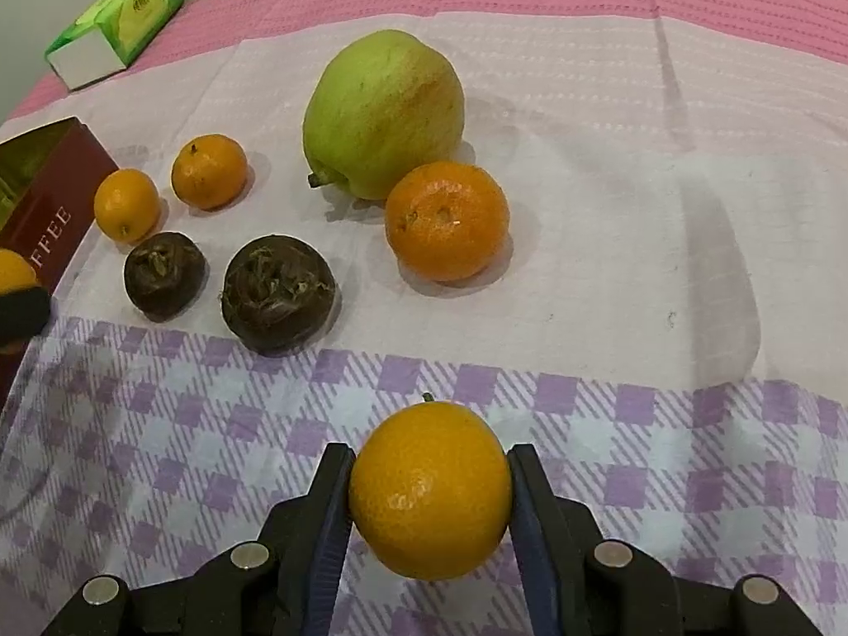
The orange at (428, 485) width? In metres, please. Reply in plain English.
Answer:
I'd put it at 0.03 meters.
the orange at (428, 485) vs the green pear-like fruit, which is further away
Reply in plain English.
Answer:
The green pear-like fruit is further.
